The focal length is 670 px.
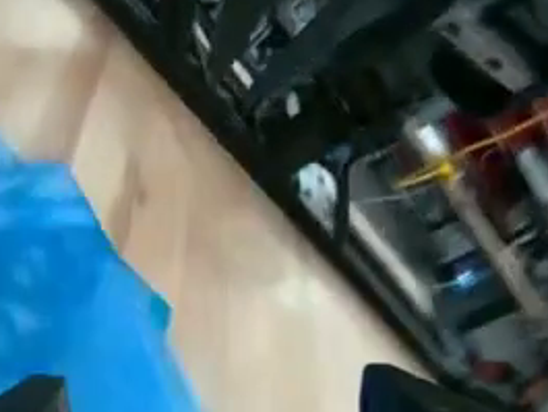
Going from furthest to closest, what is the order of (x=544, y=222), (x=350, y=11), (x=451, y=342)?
(x=544, y=222)
(x=451, y=342)
(x=350, y=11)

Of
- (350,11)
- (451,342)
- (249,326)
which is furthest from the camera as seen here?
(451,342)

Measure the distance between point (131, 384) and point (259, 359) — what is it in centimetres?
18.1

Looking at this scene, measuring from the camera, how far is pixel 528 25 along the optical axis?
26.2 centimetres

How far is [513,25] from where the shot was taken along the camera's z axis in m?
0.263

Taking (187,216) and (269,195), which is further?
(269,195)

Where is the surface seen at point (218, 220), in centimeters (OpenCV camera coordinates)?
(-4.0, 1.0, 47.4)

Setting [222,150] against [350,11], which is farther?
[222,150]

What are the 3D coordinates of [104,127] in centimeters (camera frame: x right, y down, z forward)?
(-10.5, -4.9, 40.7)

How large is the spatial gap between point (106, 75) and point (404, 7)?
255 millimetres

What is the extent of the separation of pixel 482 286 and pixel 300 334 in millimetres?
2884

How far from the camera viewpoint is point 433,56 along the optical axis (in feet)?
0.938

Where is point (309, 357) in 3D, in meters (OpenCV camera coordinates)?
(0.024, 0.109, 0.487)

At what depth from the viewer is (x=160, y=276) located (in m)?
0.372

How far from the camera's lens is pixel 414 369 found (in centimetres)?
68.0

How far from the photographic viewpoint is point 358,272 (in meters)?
0.637

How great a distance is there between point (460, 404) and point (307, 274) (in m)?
0.476

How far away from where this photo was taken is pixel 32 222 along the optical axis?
0.776 ft

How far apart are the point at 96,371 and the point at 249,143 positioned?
0.344m

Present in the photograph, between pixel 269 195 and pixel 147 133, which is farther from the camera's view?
pixel 269 195

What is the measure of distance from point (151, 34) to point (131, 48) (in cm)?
1.9

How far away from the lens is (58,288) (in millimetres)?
240

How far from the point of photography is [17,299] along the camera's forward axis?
22.3cm
